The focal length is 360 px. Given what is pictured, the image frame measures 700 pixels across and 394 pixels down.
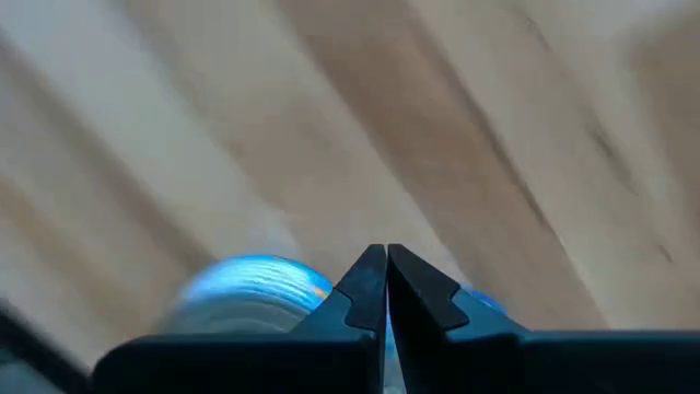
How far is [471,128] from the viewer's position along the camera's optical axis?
0.15m

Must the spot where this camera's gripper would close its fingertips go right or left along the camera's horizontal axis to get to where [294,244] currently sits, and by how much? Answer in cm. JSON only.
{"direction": "left", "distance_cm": 3.8}

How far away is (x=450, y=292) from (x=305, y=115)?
0.10m

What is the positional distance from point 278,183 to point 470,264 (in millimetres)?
95

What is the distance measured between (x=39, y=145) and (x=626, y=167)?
0.804 feet

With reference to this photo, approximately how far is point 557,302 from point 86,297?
8.84 inches

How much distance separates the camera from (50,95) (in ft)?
0.44

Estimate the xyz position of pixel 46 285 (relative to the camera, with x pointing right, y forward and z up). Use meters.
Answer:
(-0.141, 0.160, -0.040)

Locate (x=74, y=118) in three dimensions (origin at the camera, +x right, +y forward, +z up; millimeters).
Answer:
(-111, 138, 31)

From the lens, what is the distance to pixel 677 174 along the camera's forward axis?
15.6cm

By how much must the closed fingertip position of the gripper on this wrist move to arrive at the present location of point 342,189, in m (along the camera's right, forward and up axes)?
(-0.016, 0.042, 0.022)

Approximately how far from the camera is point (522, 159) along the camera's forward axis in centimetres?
15.1

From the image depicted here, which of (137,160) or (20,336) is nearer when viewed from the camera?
(137,160)

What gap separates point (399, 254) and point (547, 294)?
4.55 inches

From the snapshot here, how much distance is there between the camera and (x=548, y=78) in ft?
0.46

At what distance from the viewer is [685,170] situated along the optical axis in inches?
6.11

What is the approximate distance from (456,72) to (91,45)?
0.14 meters

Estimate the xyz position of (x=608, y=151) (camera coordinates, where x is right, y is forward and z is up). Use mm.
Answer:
(108, 151, 20)

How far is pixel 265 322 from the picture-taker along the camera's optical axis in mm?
140

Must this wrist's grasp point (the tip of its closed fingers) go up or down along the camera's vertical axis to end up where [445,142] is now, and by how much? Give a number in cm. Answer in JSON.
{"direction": "up", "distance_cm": 4.1}

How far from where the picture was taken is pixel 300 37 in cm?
13.2

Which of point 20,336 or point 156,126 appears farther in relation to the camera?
point 20,336

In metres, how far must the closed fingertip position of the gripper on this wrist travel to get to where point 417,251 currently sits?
0.06

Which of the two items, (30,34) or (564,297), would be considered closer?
(30,34)

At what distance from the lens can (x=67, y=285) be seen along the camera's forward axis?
160mm
